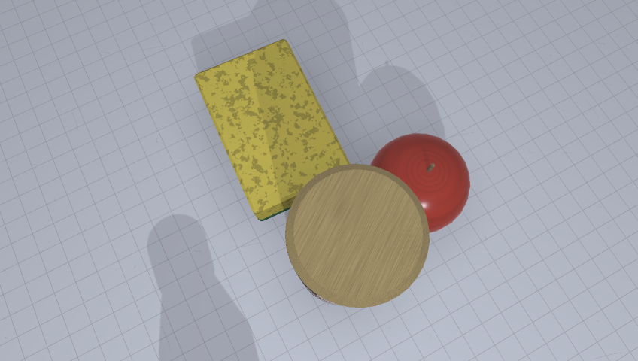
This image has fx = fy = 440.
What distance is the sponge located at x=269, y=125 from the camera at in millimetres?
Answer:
306 millimetres
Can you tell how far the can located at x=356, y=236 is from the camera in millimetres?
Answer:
197 millimetres
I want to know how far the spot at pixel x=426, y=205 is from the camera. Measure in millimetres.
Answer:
268 millimetres
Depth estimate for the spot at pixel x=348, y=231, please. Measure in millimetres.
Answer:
198 millimetres
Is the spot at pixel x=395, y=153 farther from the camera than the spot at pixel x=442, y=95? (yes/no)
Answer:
no
